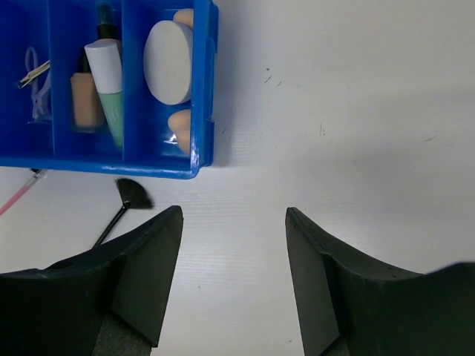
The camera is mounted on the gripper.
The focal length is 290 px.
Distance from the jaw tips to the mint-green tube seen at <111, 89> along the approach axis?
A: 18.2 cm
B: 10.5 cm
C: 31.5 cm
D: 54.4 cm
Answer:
A
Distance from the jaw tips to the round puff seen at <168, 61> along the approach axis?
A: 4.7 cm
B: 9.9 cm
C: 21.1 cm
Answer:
C
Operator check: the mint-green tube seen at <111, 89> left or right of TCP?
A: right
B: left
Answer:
B
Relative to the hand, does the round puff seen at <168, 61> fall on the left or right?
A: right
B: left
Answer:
B
